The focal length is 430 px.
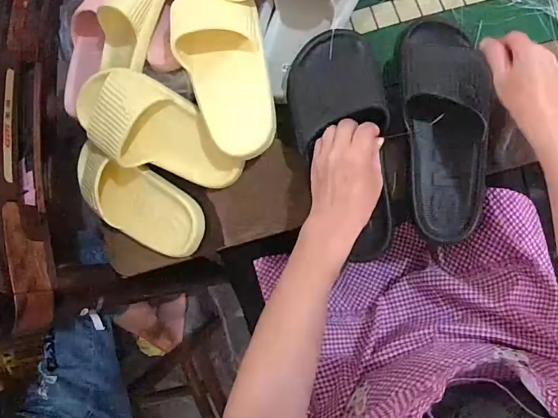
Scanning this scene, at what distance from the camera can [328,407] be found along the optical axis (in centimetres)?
45.3

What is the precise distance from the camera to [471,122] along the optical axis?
0.439 m

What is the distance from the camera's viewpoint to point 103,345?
67.7 centimetres

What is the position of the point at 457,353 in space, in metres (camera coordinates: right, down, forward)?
(0.181, 0.155, 0.402)

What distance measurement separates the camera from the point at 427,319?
47.8cm

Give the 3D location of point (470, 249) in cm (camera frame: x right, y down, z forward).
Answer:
(23.2, 5.1, 48.1)

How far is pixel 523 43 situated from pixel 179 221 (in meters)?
0.455

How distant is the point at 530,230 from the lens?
45.6 cm

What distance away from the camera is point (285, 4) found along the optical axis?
0.538 meters

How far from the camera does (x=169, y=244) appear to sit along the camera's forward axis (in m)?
0.552

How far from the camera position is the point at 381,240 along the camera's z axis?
48.3 centimetres

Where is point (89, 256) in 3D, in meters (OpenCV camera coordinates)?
(-0.295, 0.069, 0.601)

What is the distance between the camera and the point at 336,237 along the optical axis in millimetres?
408

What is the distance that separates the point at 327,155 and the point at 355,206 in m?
0.060
